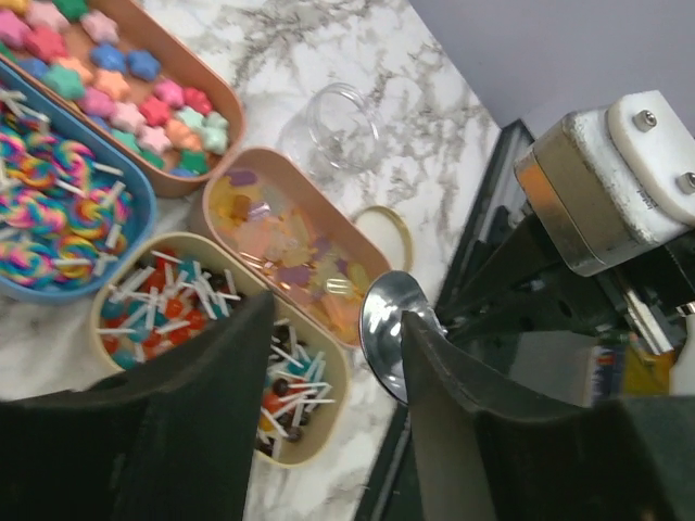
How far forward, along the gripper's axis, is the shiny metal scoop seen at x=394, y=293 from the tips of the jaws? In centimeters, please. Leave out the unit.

4.5

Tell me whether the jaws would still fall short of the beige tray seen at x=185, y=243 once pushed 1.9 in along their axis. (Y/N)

Y

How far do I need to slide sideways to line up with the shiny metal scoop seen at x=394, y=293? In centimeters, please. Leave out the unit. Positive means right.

2.9

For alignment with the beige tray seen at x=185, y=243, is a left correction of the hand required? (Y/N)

Y

